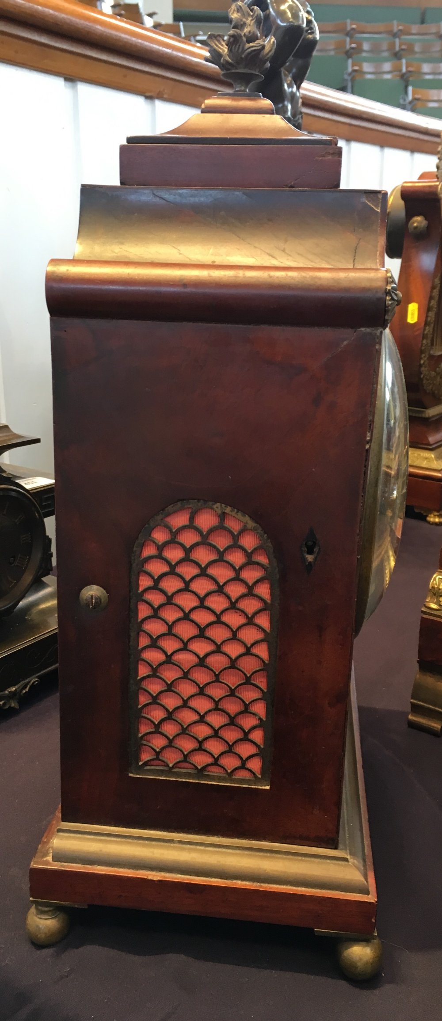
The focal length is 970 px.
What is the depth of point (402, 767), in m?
0.674
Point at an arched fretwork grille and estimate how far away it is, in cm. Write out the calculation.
Location: (202, 646)
Opposite edges: (202, 503), (204, 779)
Span in the image = sqrt((204 - 202)^2 + (779 - 503)^2) = 276 px
Actual span: about 13.8 cm
Depth = focal length * actual span / span in the image = 970 * 13.8 / 276 = 48.5 cm
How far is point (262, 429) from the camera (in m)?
0.451
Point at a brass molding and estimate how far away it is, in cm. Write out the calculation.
Location: (230, 851)
Opposite edges: (52, 855), (361, 848)
Span in the image = sqrt((361 - 52)^2 + (855 - 848)^2) = 309 px
Actual span: about 15.8 cm
Depth = focal length * actual span / span in the image = 970 * 15.8 / 309 = 49.6 cm
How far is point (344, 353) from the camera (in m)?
0.437
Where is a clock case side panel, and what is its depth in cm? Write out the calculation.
Location: (248, 474)
Opposite edges: (211, 327), (211, 833)
Span in the image = 833 - 327 = 506 px
Actual span: about 24.0 cm
Depth = focal length * actual span / span in the image = 970 * 24.0 / 506 = 46.0 cm
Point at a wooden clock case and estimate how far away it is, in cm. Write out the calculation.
Location: (248, 444)
Opposite edges: (205, 910), (223, 101)
Span in the image = sqrt((223 - 205)^2 + (910 - 101)^2) = 809 px
Actual span: about 38.6 cm
Depth = focal length * actual span / span in the image = 970 * 38.6 / 809 = 46.3 cm
